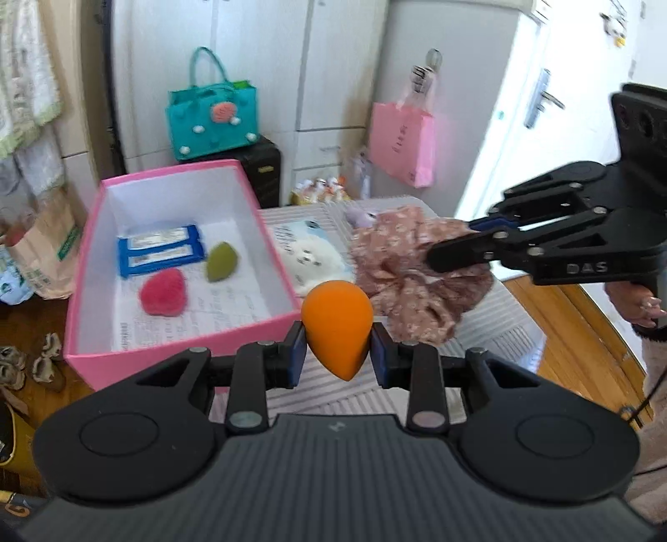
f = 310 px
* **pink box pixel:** (236, 335)
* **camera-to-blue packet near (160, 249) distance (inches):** 15.4
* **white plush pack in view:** Yes
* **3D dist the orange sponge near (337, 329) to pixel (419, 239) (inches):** 3.2
